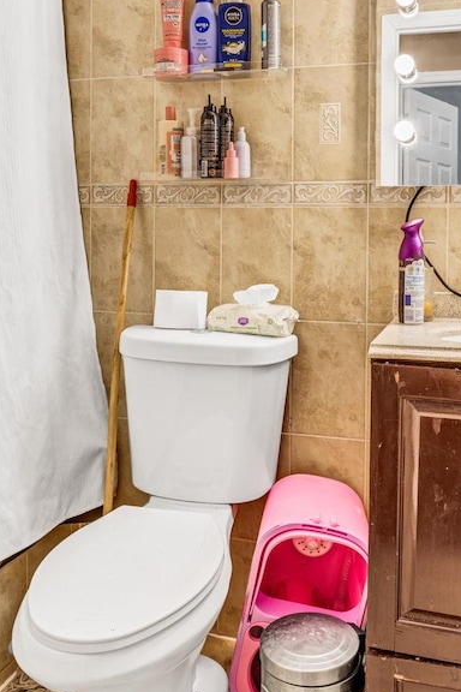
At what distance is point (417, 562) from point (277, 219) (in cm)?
89

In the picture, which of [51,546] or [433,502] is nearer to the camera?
[433,502]

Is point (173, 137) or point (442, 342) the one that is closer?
point (442, 342)

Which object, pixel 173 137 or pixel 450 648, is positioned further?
pixel 173 137

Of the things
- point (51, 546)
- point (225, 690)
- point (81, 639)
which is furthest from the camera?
point (51, 546)

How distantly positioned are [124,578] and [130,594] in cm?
6

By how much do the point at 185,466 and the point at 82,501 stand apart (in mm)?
408

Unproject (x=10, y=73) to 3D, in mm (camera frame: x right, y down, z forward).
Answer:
(-529, -654, 1667)

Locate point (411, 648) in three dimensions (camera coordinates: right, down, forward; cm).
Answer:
(34, 56, 136)

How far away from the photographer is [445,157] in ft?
5.29

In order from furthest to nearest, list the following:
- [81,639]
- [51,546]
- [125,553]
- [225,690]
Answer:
[51,546], [225,690], [125,553], [81,639]

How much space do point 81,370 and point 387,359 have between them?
3.13 ft

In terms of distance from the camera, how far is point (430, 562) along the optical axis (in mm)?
1325

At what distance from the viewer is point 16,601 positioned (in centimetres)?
204

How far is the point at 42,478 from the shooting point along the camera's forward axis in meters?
1.85

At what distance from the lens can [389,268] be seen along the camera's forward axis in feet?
5.63

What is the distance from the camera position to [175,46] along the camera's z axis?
1.75 meters

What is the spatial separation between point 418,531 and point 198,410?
59cm

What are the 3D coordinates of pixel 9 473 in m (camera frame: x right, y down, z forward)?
(-0.52, 0.29, 1.74)

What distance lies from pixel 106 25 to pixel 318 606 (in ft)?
5.40

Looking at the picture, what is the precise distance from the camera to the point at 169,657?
4.33 ft

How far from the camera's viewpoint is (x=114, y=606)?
4.33 ft

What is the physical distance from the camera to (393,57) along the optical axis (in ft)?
5.32
